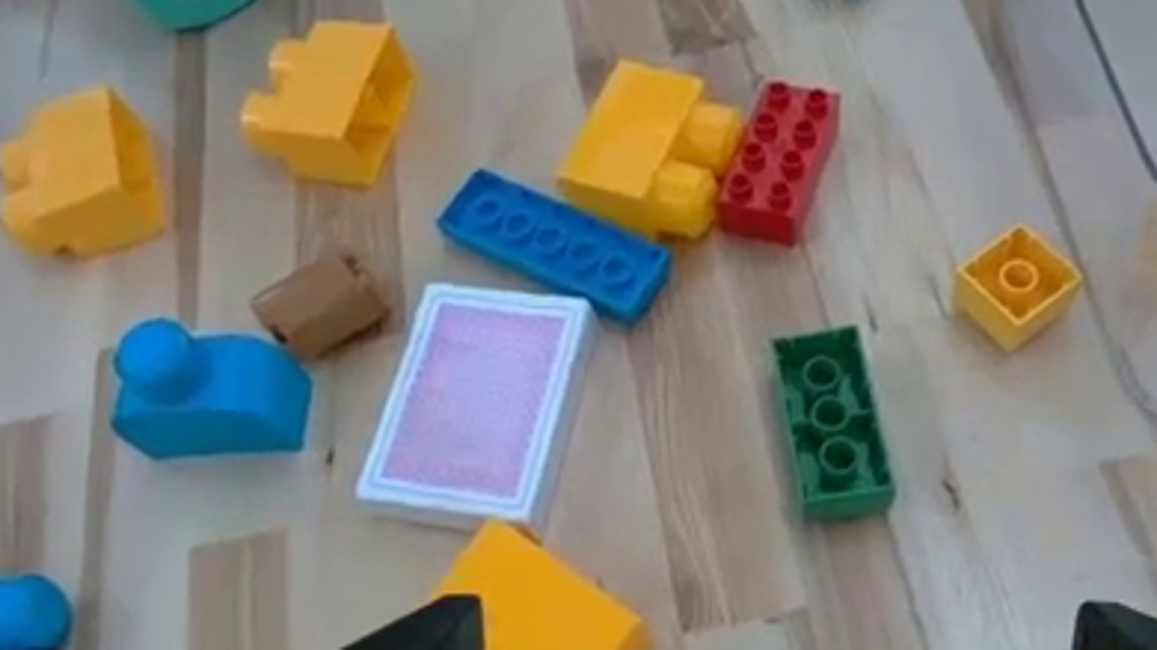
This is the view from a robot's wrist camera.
Prompt: Is the long blue brick at 517,227 the wrong answer to 'which is more to the right in this image, the long blue brick at 517,227 or the green brick at 832,425?'
Response: yes

Prompt: Which border of the frame, left or right, lies furthest from the yellow block at 81,206?
Response: right

Prompt: Moving a pointer leftward across the image, is the green brick at 832,425 reached after the yellow block at 81,206?
Response: no

